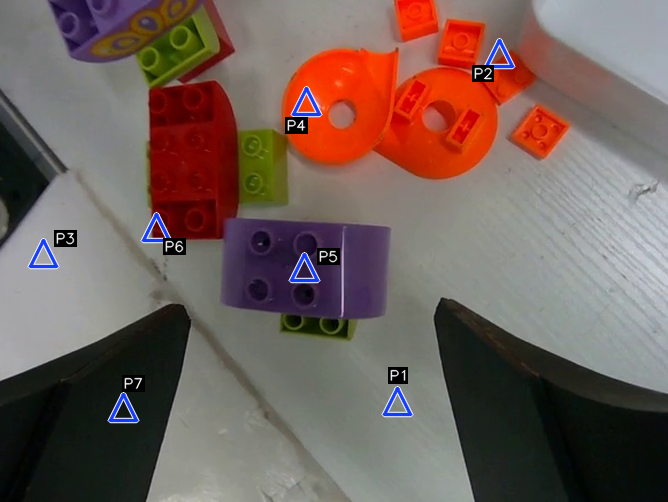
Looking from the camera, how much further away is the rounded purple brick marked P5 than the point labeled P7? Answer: The gap is 47 mm.
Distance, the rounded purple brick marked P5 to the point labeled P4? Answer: approx 79 mm
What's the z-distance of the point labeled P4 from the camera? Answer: 191 mm from the camera.
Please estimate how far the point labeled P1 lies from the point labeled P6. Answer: The distance is about 127 mm.
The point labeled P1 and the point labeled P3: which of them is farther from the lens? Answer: My answer is the point labeled P3.
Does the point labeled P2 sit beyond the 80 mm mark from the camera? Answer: yes
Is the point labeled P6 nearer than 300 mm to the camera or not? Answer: yes
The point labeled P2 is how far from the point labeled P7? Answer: Close to 186 mm.
